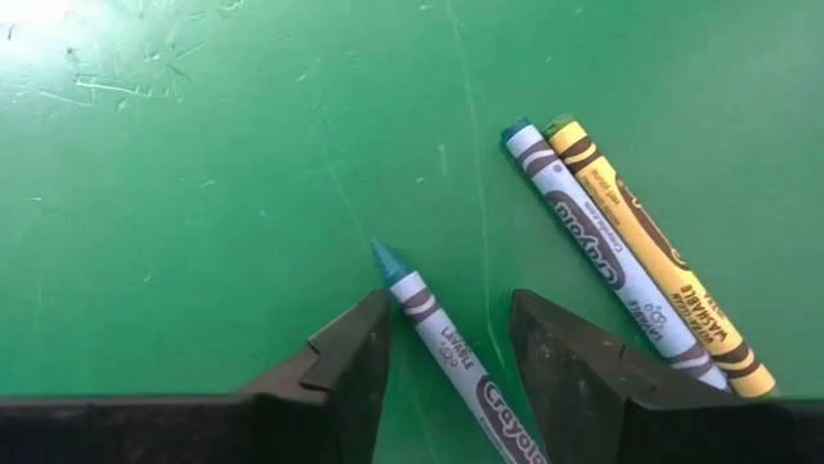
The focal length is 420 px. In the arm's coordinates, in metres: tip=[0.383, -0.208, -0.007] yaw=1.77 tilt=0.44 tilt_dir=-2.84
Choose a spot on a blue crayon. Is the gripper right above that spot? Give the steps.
Blue crayon: at (449, 355)
Where the gripper would land: (454, 308)
Gap right in the image ≈ -0.002 m
Gap up in the image ≈ -0.010 m
Image right, in the arm's axes = (cos(yaw), sin(yaw)) = (cos(1.77), sin(1.77)) = (-0.198, 0.980)
Image up, in the arm's axes = (-sin(yaw), cos(yaw)) = (-0.980, -0.198)
Move = gap right * image right + gap up * image up = -0.002 * (-0.198, 0.980) + (-0.010) * (-0.980, -0.198) = (0.010, 0.000) m
Goal = tip + move = (0.383, -0.208) + (0.010, 0.000) = (0.393, -0.208) m
Length of the move = sqrt(0.010^2 + 0.000^2) = 0.010 m
Lined up (within 0.02 m)? 0.010 < 0.02, so yes
